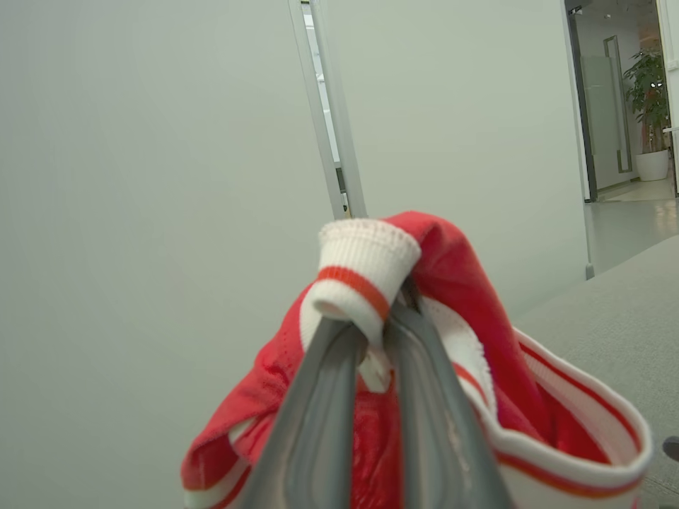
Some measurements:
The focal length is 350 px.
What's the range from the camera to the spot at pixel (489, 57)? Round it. roughly 98 centimeters
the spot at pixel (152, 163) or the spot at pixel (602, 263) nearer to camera the spot at pixel (152, 163)
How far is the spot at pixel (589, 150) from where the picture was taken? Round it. roughly 367 centimeters
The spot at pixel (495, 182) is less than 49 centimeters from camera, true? no
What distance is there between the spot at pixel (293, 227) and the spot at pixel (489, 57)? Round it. roughly 79 centimeters
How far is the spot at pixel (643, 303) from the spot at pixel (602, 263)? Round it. roughly 192 centimeters
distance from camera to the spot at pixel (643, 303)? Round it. roughly 59 centimeters
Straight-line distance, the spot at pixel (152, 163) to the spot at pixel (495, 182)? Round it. roughly 90 centimeters
